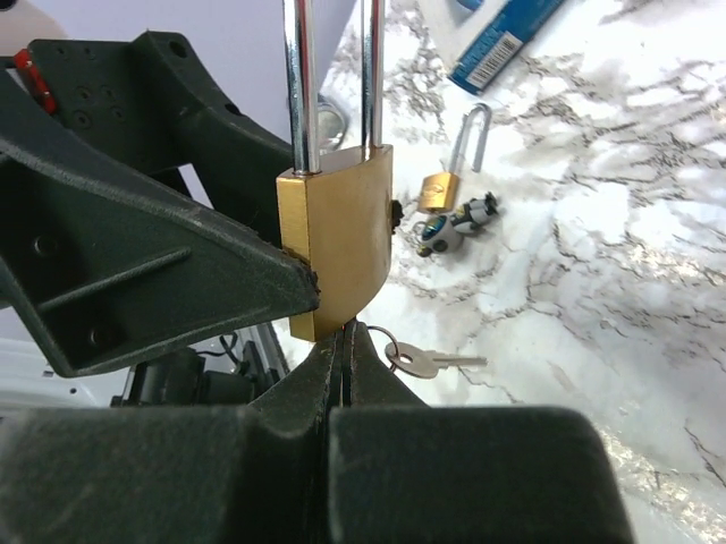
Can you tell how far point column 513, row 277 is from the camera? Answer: Its depth is about 25.0 centimetres.
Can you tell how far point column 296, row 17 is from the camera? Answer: Its depth is about 9.1 centimetres.
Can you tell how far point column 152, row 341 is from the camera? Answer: Its depth is about 12.7 centimetres.
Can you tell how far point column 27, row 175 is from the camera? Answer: Its depth is about 11.5 centimetres.
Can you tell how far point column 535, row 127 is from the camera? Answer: Its depth is about 26.6 centimetres.
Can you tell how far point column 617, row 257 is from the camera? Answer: Its depth is about 20.1 centimetres.
